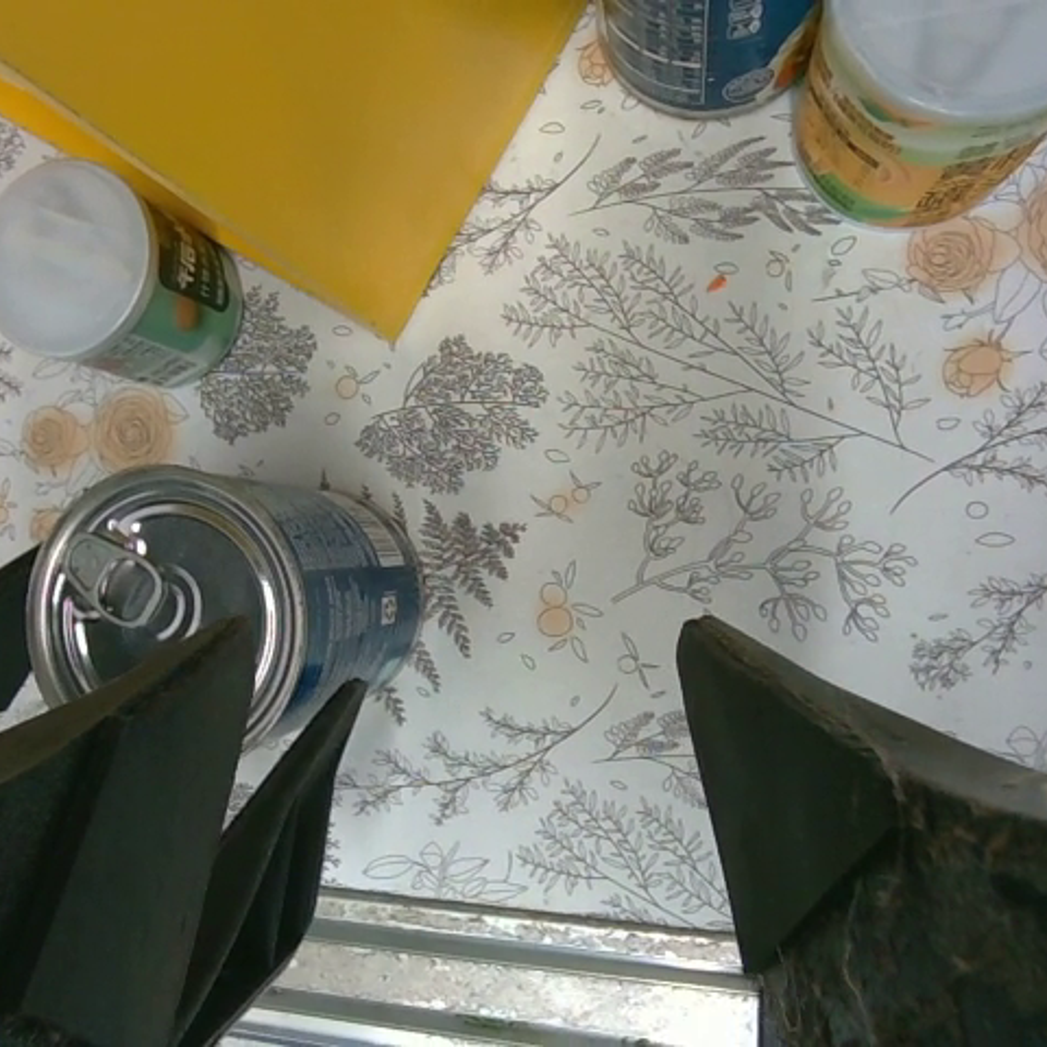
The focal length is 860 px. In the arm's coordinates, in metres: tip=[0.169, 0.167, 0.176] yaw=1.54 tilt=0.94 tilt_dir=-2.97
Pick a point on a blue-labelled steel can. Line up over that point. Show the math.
Blue-labelled steel can: at (166, 550)
Where the gripper would land: (591, 600)
Offset right in the picture: about -0.102 m
Offset up in the picture: about 0.017 m
Picture right, in the arm's axes = (cos(yaw), sin(yaw)) = (cos(1.54), sin(1.54)) = (0.031, 1.000)
Picture up, in the arm's axes = (-sin(yaw), cos(yaw)) = (-1.000, 0.031)
Move = offset right * picture right + offset up * picture up = -0.102 * (0.031, 1.000) + 0.017 * (-1.000, 0.031) = (-0.020, -0.101) m
Goal = tip + move = (0.169, 0.167) + (-0.020, -0.101) = (0.149, 0.066) m
Distance to move = sqrt((-0.020)^2 + (-0.101)^2) = 0.103 m
Lined up before moving (within 0.02 m)? 0.103 >= 0.02, so no
